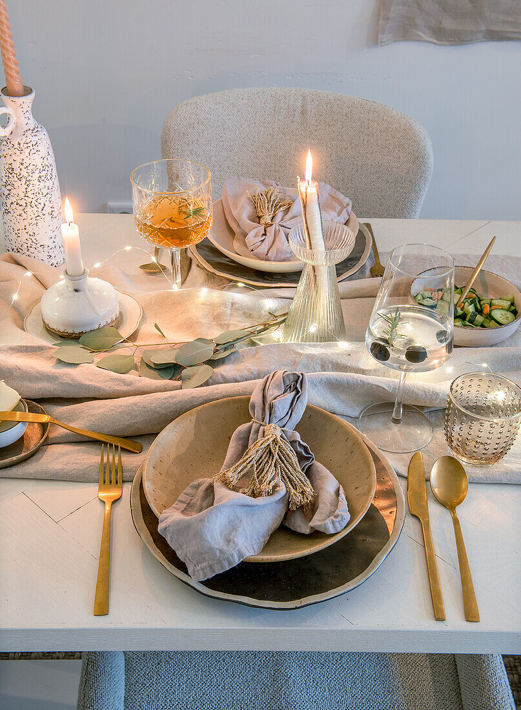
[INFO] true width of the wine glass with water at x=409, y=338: 9.4 centimeters.
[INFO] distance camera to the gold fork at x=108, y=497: 95.0 centimeters.
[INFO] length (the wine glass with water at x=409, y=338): 22.6 centimeters.
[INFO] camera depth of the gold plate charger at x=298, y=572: 86.2 centimeters.
